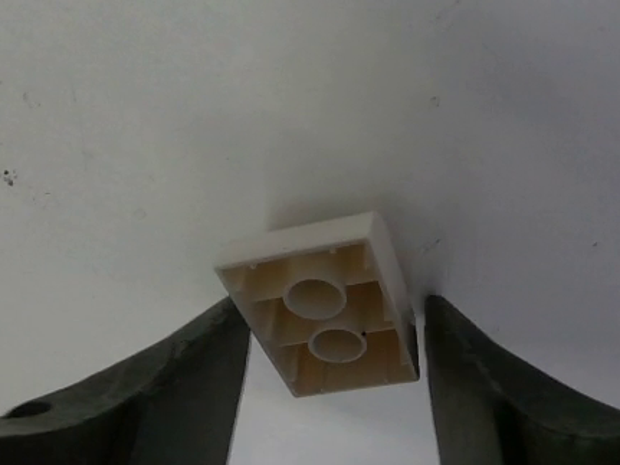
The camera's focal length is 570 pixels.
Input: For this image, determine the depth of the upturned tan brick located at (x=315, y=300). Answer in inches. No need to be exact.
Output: 5 in
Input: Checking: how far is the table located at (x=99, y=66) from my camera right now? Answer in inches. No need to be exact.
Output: 4 in
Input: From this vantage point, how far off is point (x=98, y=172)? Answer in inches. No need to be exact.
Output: 5 in
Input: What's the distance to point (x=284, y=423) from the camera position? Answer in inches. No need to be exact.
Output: 8 in
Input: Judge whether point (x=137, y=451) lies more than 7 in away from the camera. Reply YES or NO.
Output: NO
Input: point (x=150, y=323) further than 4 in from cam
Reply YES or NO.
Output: YES
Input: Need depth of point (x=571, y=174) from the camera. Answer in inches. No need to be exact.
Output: 5 in
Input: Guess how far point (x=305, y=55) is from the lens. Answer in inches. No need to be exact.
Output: 4 in
